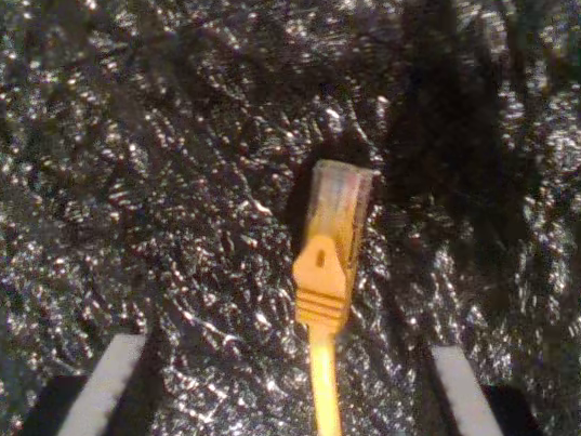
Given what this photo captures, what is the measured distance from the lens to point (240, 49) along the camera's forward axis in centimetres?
13.0

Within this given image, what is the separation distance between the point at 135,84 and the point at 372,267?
0.069 metres

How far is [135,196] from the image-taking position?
0.142 metres

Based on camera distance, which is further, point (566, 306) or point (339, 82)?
point (566, 306)

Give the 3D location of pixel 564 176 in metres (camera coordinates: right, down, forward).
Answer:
(0.063, -0.009, 0.152)

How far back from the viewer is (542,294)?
0.167 metres

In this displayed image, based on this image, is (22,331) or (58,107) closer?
(58,107)

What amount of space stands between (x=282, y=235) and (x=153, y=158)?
34 millimetres

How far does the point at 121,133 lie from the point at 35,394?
7.4 centimetres

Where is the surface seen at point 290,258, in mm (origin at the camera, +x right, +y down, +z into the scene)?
(0, 9, 154)

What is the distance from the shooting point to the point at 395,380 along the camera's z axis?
175 millimetres

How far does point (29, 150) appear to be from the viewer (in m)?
0.134

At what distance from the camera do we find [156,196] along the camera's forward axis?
0.143 m

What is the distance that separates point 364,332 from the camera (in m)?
0.166

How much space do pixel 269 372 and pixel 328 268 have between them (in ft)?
0.146

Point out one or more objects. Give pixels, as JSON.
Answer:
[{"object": "cable", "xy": [331, 269]}]

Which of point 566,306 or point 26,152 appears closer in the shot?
point 26,152

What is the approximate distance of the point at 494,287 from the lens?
164mm
